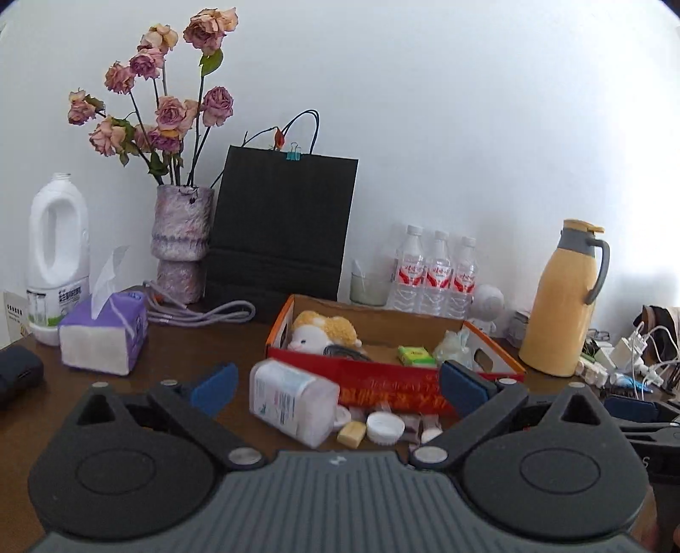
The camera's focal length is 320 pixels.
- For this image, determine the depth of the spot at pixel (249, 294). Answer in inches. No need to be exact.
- approx. 23 inches
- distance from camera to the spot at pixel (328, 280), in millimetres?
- approx. 580 millimetres
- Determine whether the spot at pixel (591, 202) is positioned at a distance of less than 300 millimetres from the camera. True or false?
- false
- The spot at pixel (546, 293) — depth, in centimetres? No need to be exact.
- approx. 54 centimetres
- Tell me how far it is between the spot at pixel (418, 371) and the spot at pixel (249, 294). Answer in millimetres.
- approx. 363 millimetres
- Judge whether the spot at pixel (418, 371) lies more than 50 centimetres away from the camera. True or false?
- false
